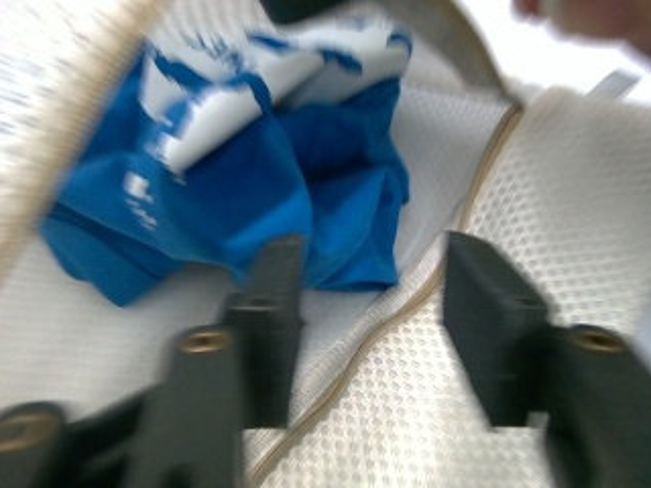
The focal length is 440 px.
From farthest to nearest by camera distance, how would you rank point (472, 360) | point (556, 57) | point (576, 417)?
point (556, 57)
point (472, 360)
point (576, 417)

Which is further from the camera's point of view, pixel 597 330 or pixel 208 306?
pixel 208 306

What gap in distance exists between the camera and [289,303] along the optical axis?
3.02 inches

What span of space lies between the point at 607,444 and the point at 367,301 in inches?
4.53

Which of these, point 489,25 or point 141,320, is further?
point 489,25

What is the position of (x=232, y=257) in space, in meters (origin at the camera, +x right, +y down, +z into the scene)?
(-0.026, 0.004, 0.123)

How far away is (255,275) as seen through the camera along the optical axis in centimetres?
8.2

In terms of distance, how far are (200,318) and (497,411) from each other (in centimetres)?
11.0

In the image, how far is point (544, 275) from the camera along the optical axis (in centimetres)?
16.0

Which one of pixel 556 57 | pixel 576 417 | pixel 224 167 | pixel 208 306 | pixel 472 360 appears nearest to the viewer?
pixel 576 417

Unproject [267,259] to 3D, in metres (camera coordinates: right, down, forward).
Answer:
(-0.012, 0.003, 0.089)

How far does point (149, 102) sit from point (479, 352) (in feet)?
0.335

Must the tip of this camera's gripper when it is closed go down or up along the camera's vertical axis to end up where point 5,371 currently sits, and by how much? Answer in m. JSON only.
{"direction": "down", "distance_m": 0.034}

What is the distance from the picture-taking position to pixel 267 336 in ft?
0.236

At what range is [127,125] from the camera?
0.124m

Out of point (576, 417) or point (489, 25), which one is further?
point (489, 25)

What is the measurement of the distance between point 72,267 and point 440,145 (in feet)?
0.532

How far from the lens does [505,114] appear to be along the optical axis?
0.215 m

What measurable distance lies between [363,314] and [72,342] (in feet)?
0.333

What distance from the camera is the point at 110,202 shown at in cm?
12.3

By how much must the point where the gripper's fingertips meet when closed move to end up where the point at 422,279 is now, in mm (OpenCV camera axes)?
(26, 6, 54)

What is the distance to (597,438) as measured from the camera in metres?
0.052

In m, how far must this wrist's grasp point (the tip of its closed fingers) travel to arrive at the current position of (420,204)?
0.083

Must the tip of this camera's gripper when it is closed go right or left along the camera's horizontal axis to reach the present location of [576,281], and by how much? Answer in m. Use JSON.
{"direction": "right", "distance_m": 0.080}

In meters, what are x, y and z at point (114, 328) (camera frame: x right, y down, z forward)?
(-0.073, 0.029, 0.154)

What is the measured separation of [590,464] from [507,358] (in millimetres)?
19

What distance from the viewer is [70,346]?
0.150 meters
